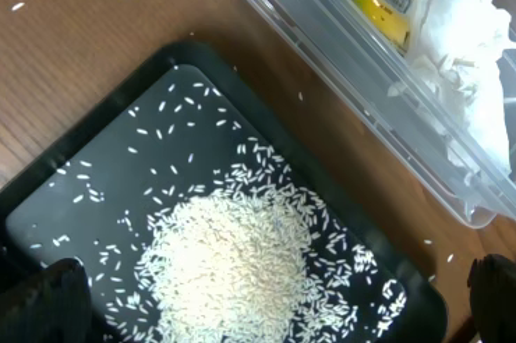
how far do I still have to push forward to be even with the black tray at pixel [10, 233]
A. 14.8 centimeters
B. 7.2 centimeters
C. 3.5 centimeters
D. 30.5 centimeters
A

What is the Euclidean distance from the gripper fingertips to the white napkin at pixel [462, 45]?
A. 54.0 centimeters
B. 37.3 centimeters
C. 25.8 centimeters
C

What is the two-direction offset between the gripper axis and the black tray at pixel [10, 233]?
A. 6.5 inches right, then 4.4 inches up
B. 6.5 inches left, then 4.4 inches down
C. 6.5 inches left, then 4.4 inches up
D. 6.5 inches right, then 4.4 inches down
B

